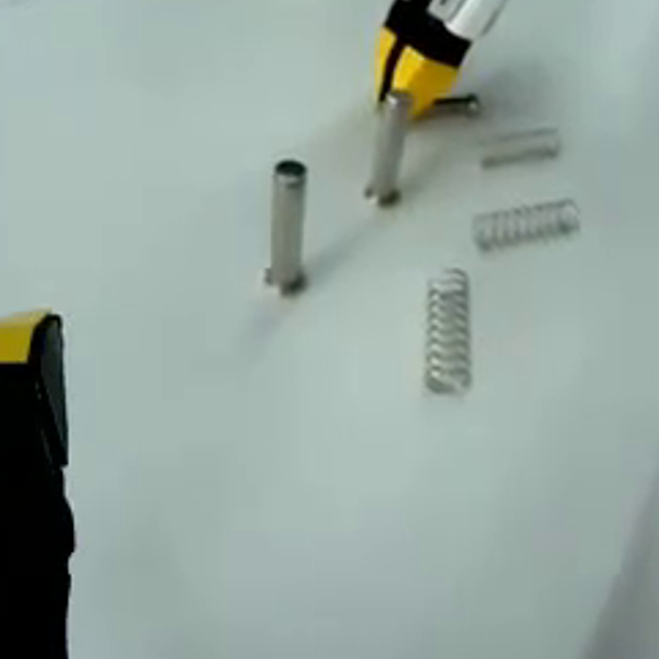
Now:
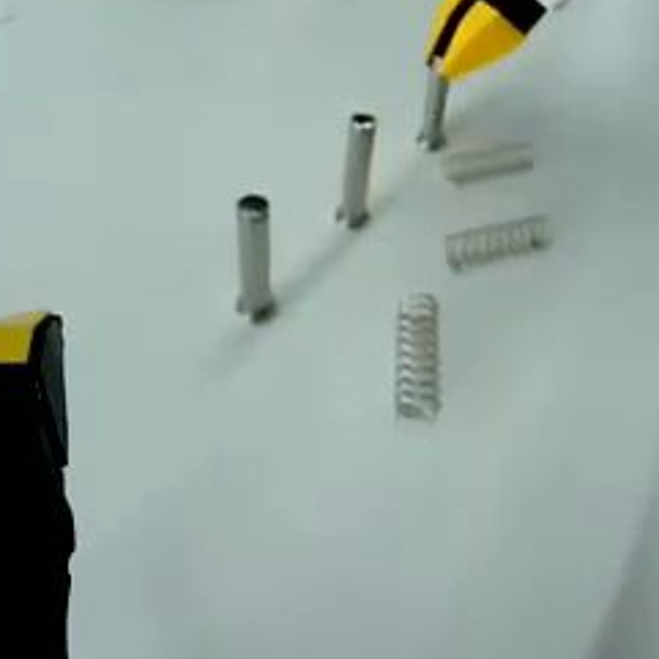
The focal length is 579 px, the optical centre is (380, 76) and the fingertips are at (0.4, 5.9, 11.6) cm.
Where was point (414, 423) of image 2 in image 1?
[441, 398]
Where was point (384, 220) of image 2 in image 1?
[413, 198]
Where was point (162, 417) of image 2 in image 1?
[183, 390]
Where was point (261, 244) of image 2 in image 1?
[295, 213]
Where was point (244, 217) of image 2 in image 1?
[280, 182]
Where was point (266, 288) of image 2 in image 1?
[297, 260]
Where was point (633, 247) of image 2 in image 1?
[656, 234]
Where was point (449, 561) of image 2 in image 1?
[475, 541]
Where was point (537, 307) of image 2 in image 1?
[564, 288]
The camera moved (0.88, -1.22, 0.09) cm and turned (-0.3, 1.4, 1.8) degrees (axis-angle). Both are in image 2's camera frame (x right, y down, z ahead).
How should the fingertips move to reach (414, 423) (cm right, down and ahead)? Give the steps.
In image 1: (441, 398)
Lens distortion: too large to triangulate
Depth ~ 18.1 cm
Right of the camera ~ 1.2 cm
Down from the camera ~ 12.5 cm
From the fingertips = (right, down, depth) - fingertips = (1.2, 12.5, 18.1) - (0.4, 5.9, 11.6) = (0.8, 6.6, 6.5) cm
Would closing now pinch that exact spot? no
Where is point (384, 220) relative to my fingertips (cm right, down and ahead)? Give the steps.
In image 1: (413, 198)
Lens distortion: small
Corrected for the turn = (413, 198) rotated by (0.3, -1.4, -1.8) degrees = (403, 194)
Disparity in y = 194 - 220 = -26 px
Pixels from centre = 194 - 76 = 118 px
Depth = (focal length * move down - pixels from centre * move ahead) / disparity = (579 * (-1.22) - 118 * 0.09) / (-26) = (-706.38 - 10.62) / (-26) = -717 / (-26) = 27.6 cm
Right of the camera = (x - centre x) * depth / focal length = (384 - 380) * 27.6 / 579 = 0.2 cm
Down from the camera = (y - centre y) * depth / focal length = (220 - 76) * 27.6 / 579 = 6.9 cm
From the fingertips = (right, down, depth) - fingertips = (0.2, 6.9, 27.6) - (0.4, 5.9, 11.6) = (-0.2, 1.0, 16.0) cm
Would closing now pinch that exact spot? no
